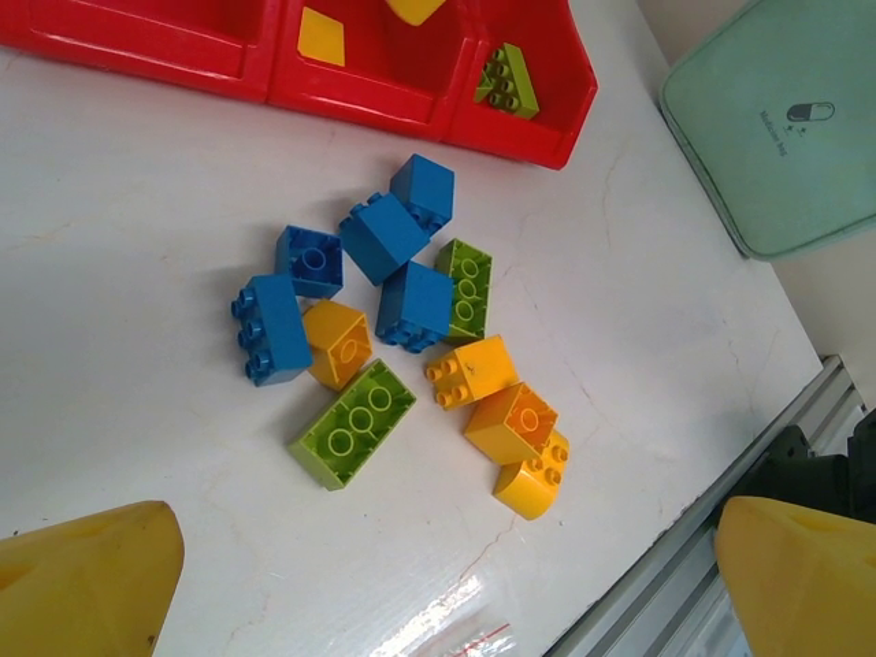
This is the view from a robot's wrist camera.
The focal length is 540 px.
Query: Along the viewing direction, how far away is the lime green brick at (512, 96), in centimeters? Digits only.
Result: 42.5
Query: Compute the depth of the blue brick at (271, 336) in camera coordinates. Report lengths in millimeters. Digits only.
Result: 250
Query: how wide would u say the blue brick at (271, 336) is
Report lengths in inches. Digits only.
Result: 1.3
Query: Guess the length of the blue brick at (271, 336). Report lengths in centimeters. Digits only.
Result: 5.2
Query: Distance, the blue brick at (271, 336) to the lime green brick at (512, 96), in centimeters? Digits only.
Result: 29.0
